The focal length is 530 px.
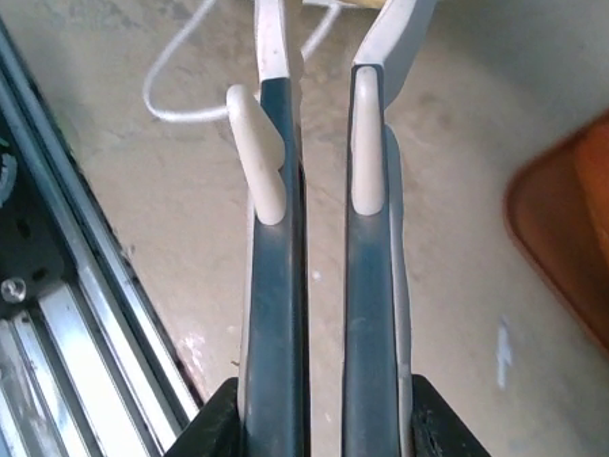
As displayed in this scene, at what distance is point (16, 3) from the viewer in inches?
16.41

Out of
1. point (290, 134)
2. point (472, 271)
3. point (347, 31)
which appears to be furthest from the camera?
point (347, 31)

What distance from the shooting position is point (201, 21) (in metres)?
0.382

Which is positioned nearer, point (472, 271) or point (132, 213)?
point (472, 271)

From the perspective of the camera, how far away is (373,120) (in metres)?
0.095

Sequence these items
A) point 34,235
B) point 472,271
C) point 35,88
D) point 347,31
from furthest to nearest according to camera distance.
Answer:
1. point 35,88
2. point 347,31
3. point 34,235
4. point 472,271

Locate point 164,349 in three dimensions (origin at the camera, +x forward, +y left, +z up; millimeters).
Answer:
(315, 82, -71)

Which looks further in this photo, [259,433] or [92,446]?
[92,446]

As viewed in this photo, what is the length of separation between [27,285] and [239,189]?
0.467ft

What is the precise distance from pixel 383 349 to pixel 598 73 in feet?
1.034

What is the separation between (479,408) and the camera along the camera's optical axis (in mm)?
275

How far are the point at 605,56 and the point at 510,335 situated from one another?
18.8cm

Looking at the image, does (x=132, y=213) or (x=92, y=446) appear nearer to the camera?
(x=92, y=446)

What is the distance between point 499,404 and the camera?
0.274 m

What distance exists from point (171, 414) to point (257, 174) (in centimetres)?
24.3

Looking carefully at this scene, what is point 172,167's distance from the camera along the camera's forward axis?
348 millimetres

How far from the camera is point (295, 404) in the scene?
0.081 metres

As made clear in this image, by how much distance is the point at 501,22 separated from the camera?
34.5 centimetres

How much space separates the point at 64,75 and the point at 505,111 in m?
0.308

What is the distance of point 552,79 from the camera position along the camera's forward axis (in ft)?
1.071

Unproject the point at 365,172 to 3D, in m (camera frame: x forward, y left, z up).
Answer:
(0.094, -0.011, 0.010)

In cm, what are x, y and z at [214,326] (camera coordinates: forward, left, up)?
(31.1, 5.2, -5.7)

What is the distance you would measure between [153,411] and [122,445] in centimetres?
2.4
